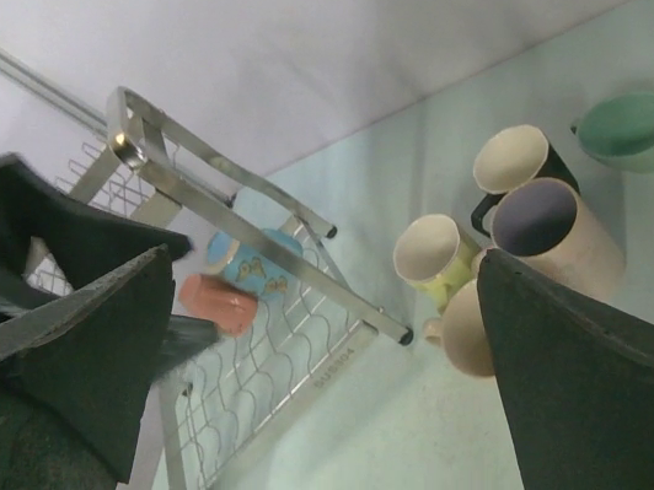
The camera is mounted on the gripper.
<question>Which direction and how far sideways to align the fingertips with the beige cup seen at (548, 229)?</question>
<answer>Right 216 mm.</answer>
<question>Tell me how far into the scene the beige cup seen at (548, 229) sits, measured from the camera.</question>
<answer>518 mm.</answer>
